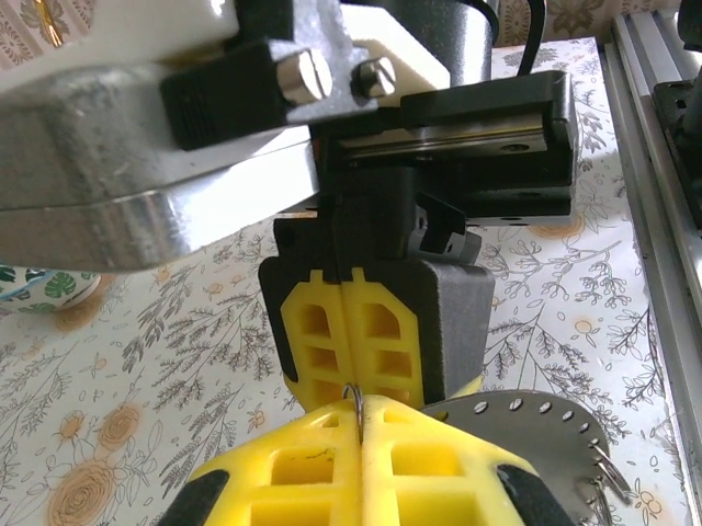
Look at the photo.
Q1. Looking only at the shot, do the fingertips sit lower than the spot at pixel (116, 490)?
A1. no

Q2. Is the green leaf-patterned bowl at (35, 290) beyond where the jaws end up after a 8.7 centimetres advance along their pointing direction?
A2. yes

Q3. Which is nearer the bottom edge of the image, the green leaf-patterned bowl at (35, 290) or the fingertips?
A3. the fingertips

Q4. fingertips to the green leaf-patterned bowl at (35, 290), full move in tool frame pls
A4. left 24.8 centimetres, then down 8.9 centimetres, then forward 21.3 centimetres

